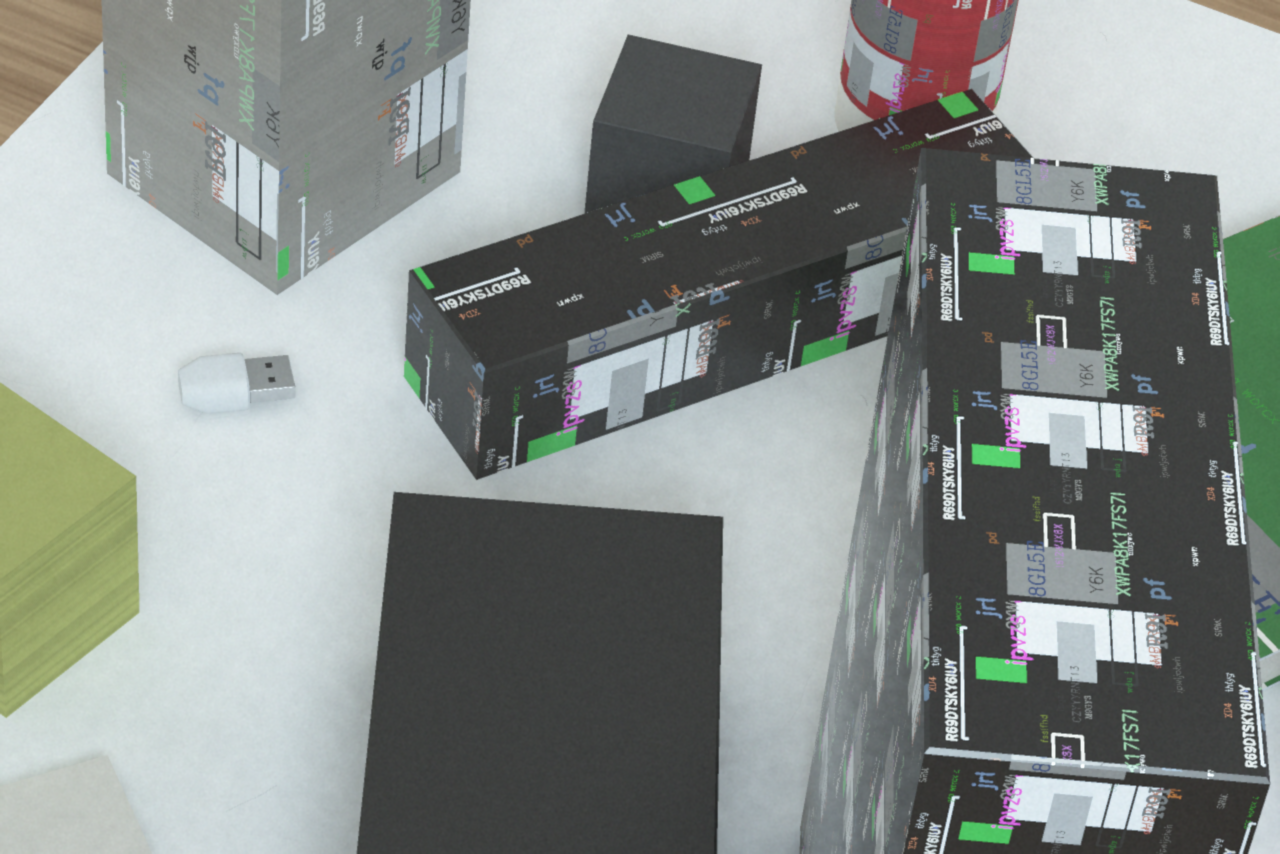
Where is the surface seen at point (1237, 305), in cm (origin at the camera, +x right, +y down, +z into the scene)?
(16.0, -3.3, 100.6)

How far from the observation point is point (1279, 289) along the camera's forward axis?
1012 mm

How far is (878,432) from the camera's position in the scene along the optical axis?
773 millimetres

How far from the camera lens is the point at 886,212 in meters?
0.983

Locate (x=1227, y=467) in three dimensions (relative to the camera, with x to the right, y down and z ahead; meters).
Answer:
(0.106, 0.007, 0.680)

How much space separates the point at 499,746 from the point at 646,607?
0.176 ft

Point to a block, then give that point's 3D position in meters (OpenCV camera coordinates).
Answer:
(669, 119), at (0.008, -0.082, 1.005)

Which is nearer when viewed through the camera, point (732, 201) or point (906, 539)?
point (906, 539)

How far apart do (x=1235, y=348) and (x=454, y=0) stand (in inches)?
8.91

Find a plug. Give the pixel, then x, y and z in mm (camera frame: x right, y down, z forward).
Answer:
(234,382), at (-104, -11, 963)

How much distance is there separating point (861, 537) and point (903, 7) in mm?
264

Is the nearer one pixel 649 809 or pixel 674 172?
pixel 649 809

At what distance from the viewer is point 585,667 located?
0.842 metres

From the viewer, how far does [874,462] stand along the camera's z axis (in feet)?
2.547

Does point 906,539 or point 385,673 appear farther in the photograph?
point 385,673

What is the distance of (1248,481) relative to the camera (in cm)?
96.1

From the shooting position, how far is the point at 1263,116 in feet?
3.559

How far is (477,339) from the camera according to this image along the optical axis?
93.9cm

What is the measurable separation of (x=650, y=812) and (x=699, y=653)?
0.047m
